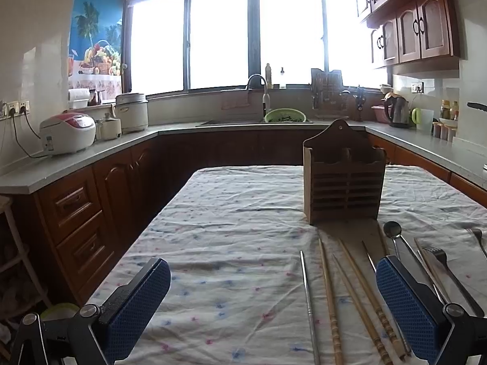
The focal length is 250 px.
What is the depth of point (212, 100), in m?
2.063
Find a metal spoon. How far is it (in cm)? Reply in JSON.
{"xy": [392, 230], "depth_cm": 39.6}
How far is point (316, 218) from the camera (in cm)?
45.2
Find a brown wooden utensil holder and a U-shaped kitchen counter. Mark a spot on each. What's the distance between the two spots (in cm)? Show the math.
Brown wooden utensil holder: pixel (343, 174), depth ≈ 42.6 cm
U-shaped kitchen counter: pixel (121, 146), depth ≈ 116.7 cm
Offset in the image plane ≈ 95.5 cm
Depth offset = 116.7 − 42.6 = 74.1 cm
Distance = √(offset in the image plane² + depth offset²) = √(95.5² + 74.1²) = 120.9 cm
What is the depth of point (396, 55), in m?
1.438
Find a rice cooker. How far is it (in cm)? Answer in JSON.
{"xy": [67, 132], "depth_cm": 92.1}
